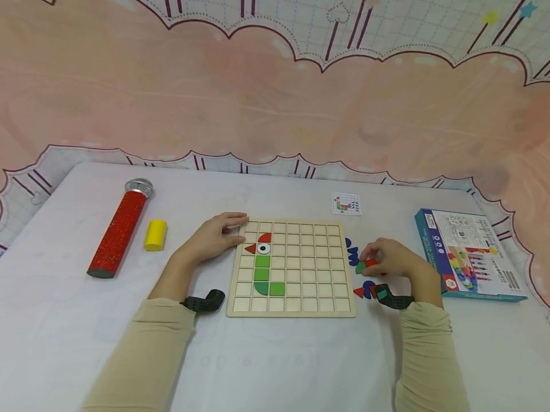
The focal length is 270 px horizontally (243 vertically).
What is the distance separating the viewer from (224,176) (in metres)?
0.692

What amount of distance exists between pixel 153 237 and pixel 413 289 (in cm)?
47.0

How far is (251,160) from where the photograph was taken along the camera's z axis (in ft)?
2.155

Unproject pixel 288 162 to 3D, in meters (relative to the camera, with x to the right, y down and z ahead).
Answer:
(0.032, -0.116, 0.658)

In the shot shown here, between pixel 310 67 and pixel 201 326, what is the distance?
19.64 inches

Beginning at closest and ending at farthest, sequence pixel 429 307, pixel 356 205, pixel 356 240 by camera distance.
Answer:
pixel 429 307 → pixel 356 240 → pixel 356 205

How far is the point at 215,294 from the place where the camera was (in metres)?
0.469

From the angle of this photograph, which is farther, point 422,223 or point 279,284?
point 422,223

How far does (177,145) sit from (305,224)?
1.114 ft

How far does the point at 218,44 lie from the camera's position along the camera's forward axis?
0.436m

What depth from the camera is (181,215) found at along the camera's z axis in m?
0.606

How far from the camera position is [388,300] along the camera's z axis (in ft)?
1.360

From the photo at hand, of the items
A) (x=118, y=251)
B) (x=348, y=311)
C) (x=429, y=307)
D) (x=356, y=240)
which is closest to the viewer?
(x=429, y=307)

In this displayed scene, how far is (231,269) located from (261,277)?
0.059 meters

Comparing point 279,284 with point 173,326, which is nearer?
point 173,326

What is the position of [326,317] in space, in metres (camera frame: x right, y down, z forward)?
(0.090, 0.216, 0.471)

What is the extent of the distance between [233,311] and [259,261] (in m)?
0.106

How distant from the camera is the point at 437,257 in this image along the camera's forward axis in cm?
52.9

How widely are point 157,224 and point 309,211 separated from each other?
31.1 centimetres

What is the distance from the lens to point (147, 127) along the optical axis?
0.596 metres

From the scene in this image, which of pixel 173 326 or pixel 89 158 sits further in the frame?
pixel 89 158

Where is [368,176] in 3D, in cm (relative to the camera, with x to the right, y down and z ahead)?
(24.6, -8.5, 69.2)

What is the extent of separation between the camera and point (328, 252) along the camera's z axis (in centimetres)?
55.6
